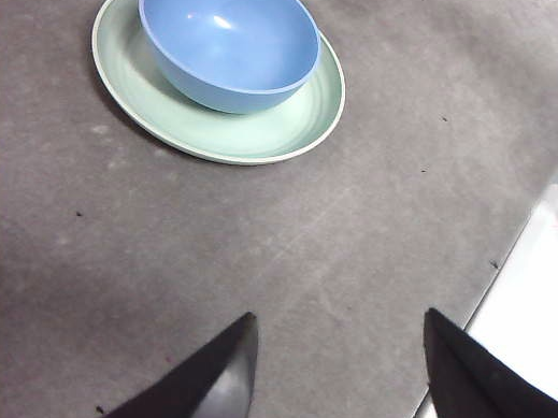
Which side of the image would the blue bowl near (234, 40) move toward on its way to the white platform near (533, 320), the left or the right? Right.
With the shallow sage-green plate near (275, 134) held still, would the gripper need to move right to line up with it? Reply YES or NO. NO.
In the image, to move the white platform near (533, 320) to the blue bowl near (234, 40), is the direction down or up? Up.
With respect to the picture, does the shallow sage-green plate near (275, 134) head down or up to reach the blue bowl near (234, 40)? Up.
